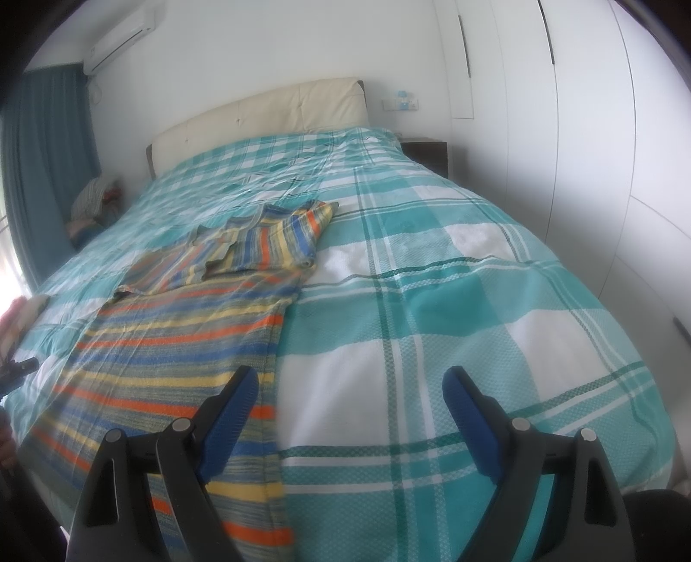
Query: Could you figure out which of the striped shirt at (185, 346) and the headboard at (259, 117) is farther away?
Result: the headboard
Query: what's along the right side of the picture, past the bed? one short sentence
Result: It's a row of white wardrobe doors.
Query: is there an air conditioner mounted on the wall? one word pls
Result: Yes
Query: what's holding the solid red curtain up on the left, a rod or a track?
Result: Can't tell, and the curtain is blue, not red.
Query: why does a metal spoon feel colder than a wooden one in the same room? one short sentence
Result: Metal conducts heat away from your hand faster than wood does.
